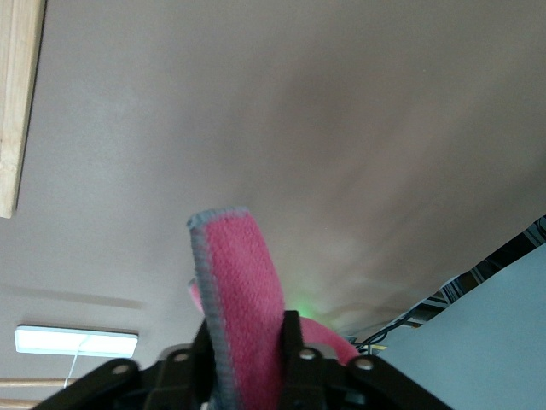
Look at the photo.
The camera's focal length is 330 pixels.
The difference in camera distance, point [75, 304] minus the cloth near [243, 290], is fifty-one centimetres.
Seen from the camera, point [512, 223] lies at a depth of sixty-five centimetres.
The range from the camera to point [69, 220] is forty-nine centimetres.
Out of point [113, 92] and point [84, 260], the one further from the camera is point [84, 260].
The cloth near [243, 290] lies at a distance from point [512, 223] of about seventy-one centimetres.
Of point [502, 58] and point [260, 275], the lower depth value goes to point [260, 275].
